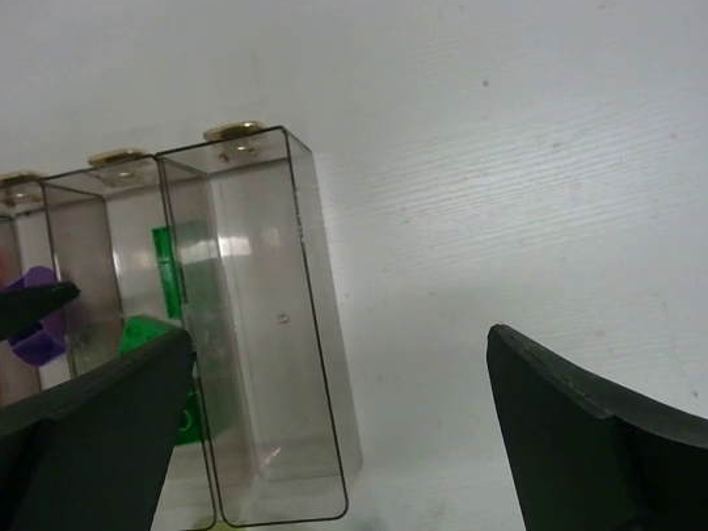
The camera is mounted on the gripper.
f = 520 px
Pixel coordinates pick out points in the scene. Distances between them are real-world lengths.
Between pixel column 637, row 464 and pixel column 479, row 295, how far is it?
about 269 millimeters

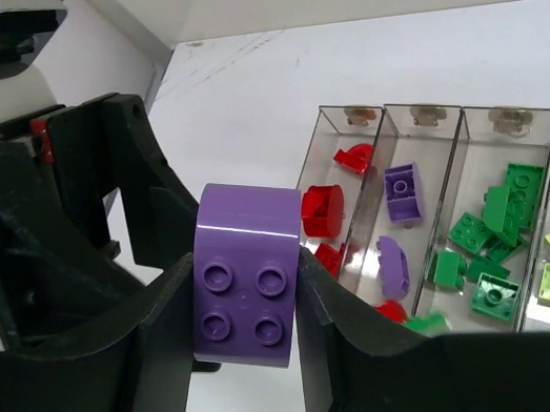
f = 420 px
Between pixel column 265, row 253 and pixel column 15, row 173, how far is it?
about 94 millimeters

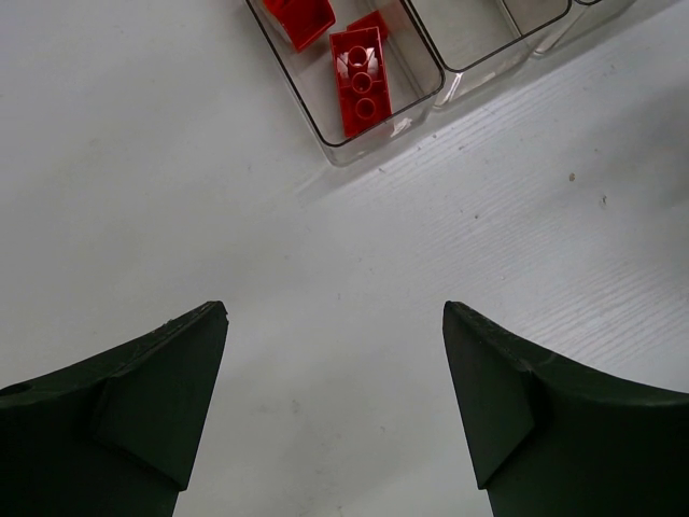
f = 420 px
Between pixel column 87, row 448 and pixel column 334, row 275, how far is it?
about 229 millimeters

